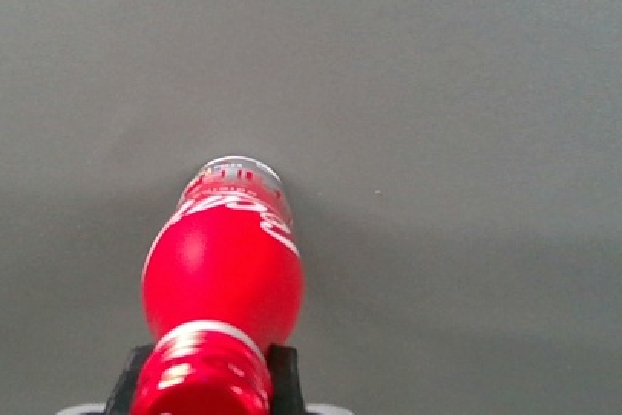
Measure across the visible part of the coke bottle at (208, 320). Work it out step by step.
Real span ≈ 4.2 cm
Edges: (145, 315), (292, 328)
Span in pixels = √((292 - 145)² + (328 - 315)²) = 148 px
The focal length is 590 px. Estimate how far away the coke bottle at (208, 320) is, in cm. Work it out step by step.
Depth = focal length × real span / span in pixels = 590 × 4.2 / 148 = 16.7 cm
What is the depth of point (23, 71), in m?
0.290
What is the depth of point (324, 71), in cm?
28.4
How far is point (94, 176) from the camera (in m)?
0.297
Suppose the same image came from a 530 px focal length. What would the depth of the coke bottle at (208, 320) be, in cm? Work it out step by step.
Depth = focal length × real span / span in pixels = 530 × 4.2 / 148 = 15.0 cm
